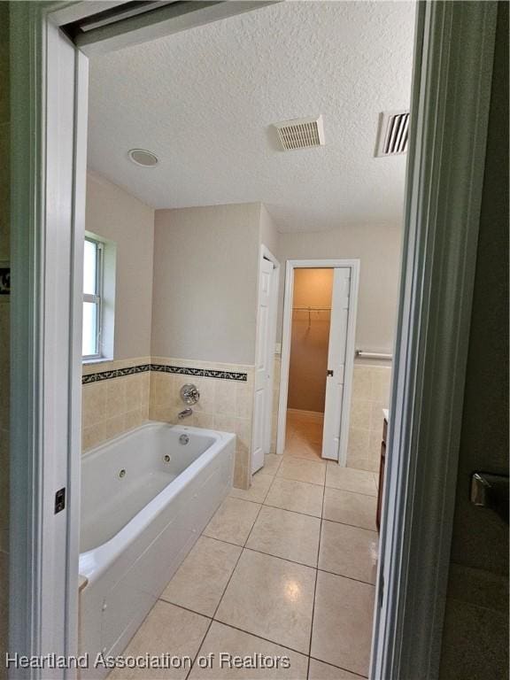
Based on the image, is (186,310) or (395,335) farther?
(186,310)

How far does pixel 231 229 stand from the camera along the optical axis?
239 centimetres

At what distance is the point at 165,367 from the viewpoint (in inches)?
104

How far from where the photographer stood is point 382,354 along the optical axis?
2.80m

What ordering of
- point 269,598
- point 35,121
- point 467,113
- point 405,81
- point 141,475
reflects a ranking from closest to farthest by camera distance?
point 467,113 < point 35,121 < point 405,81 < point 269,598 < point 141,475

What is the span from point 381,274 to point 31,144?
2.79 meters

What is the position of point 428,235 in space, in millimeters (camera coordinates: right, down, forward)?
(279, -169, 448)

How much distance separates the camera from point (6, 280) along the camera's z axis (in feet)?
2.48

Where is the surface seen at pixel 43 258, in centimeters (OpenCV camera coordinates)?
(-53, -20, 70)

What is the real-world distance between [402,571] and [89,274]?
2.44 meters

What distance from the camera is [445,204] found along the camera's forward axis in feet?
1.44

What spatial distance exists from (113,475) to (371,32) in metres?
2.78

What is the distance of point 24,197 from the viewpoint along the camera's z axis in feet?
2.31

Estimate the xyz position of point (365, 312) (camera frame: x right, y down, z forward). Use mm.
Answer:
(1135, -287, 2865)

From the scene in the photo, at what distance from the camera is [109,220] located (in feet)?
6.87

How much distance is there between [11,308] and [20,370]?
0.54ft

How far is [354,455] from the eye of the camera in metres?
2.93

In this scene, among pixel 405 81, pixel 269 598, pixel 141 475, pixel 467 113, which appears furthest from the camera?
pixel 141 475

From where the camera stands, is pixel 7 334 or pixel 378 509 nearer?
pixel 7 334

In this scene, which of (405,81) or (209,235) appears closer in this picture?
(405,81)

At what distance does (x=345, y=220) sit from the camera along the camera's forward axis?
2.70m

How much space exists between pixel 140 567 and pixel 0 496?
830mm

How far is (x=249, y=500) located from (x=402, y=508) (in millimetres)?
2092
